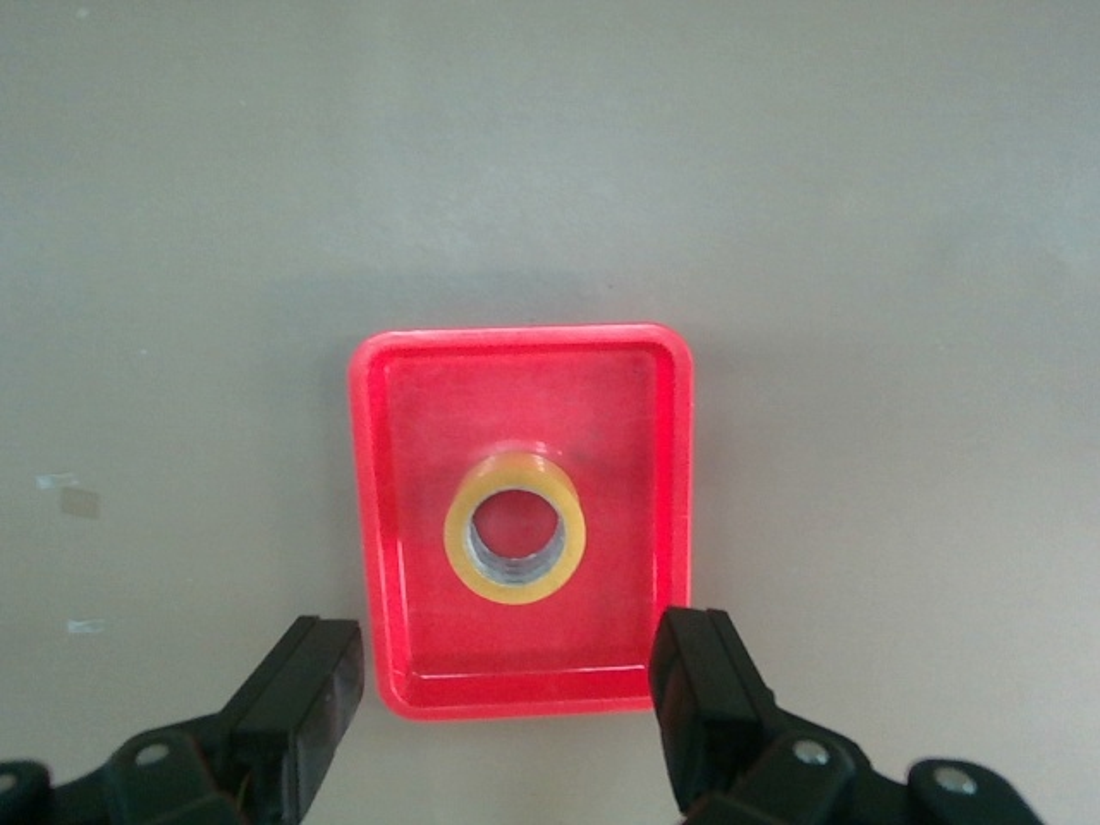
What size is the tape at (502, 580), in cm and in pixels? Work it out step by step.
Actual size ≈ 11.9 cm
Edges: (514, 452), (514, 604)
Apparent size = 604 - 452 = 152 px
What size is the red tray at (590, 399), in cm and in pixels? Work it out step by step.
Actual size ≈ 32.8 cm
Edges: (519, 329), (530, 714)
Apparent size = √((530 - 519)² + (714 - 329)²) = 385 px
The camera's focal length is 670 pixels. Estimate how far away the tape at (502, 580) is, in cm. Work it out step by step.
Depth = focal length × actual size / apparent size = 670 × 11.9 / 152 = 52.5 cm
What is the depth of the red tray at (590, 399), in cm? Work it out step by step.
Depth = focal length × actual size / apparent size = 670 × 32.8 / 385 = 57.1 cm
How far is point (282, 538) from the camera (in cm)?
56.1
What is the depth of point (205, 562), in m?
0.563
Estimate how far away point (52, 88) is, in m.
0.486
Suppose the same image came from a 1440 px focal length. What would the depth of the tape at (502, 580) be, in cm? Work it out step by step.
Depth = focal length × actual size / apparent size = 1440 × 11.9 / 152 = 112.7 cm
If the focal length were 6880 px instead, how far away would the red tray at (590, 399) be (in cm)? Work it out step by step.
Depth = focal length × actual size / apparent size = 6880 × 32.8 / 385 = 586.1 cm
